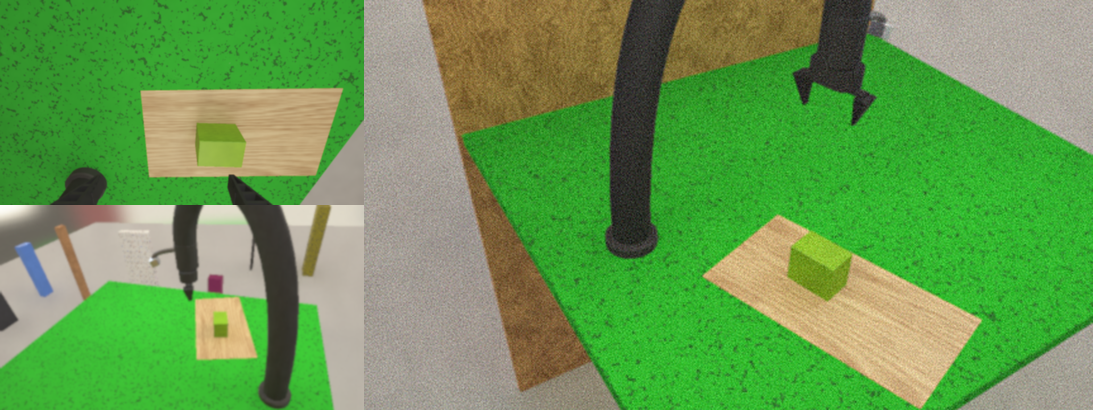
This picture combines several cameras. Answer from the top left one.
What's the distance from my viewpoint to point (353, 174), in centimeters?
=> 151.6 centimeters
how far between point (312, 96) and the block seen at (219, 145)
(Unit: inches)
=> 8.5 inches
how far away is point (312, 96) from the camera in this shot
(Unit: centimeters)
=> 35.4 centimeters
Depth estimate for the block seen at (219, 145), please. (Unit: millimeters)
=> 312 millimeters
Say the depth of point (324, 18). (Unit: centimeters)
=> 30.5 centimeters
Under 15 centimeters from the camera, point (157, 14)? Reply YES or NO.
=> NO
